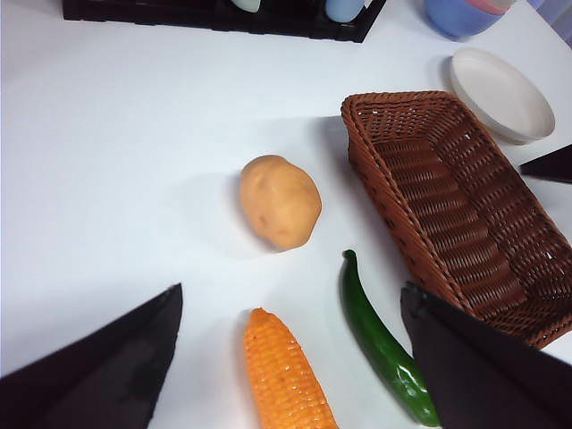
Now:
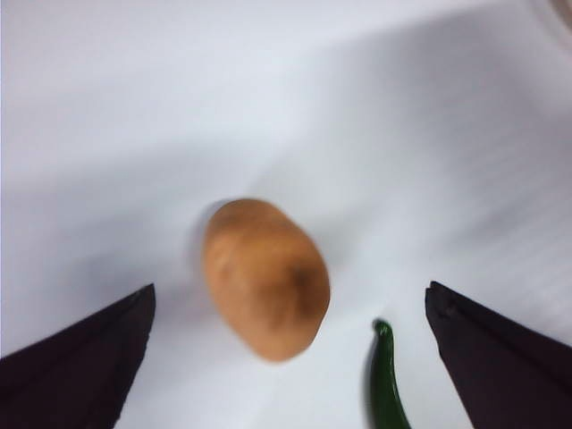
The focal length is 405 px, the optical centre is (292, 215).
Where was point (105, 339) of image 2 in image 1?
on the gripper
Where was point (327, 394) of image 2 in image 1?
[315, 291]
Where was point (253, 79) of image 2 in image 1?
[262, 104]
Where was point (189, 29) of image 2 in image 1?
[221, 70]
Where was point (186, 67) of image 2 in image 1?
[219, 91]
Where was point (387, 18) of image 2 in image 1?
[345, 84]
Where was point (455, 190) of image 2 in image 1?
hidden
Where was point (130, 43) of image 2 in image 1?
[183, 72]
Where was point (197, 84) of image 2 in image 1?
[227, 101]
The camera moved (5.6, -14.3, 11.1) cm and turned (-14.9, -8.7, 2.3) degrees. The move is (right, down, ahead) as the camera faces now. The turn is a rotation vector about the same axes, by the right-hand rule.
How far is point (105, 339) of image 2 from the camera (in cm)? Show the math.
In image 1: it moves with the camera, so can't triangulate
Estimated depth ≈ 8.8 cm
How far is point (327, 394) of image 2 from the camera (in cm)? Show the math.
In image 1: (315, 291)
Lens distortion: small
Corrected for the turn = (315, 291) rotated by (14.9, 8.7, -2.3) degrees = (378, 183)
Shift in y = 183 - 394 = -211 px
Pixels from centre = 183 - 215 = -32 px
Depth = (focal length · move down - pixels from centre · move ahead) / shift = (405 · (-14.3) - (-32) · 11.1) / (-211) = (-5791.5 - (-355.2)) / (-211) = -5436.3 / (-211) = 25.8 cm
